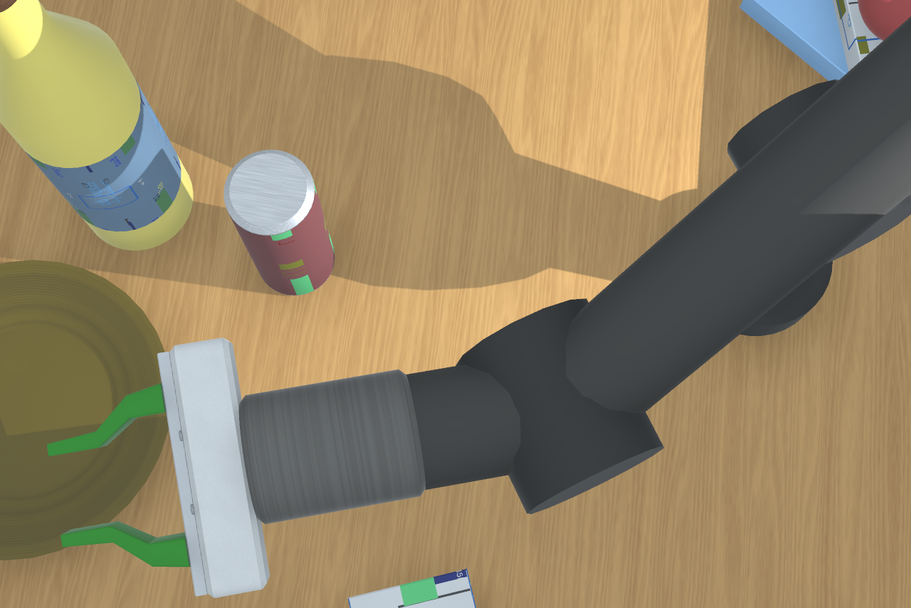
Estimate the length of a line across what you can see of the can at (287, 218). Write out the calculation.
Real span ≈ 5.1 cm
Edges: (243, 241), (319, 203)
Span in the image = √((319 − 243)² + (241 − 203)²) = 85 px
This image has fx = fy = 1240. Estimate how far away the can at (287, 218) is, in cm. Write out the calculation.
Distance = focal length × real span ÷ span in the image = 1240 × 5.1 ÷ 85 = 74.4 cm
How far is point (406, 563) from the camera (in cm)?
79.2
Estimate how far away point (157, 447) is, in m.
0.794
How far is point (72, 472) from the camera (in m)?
0.804
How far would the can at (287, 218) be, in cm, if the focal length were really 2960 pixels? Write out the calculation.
Distance = focal length × real span ÷ span in the image = 2960 × 5.1 ÷ 85 = 177.6 cm
